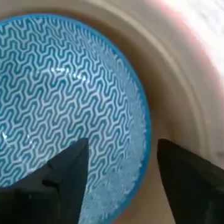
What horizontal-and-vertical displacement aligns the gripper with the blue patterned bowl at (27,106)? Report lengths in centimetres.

5.3 centimetres to the left, 1.9 centimetres up

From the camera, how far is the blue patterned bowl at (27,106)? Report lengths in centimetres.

approximately 11.4 centimetres

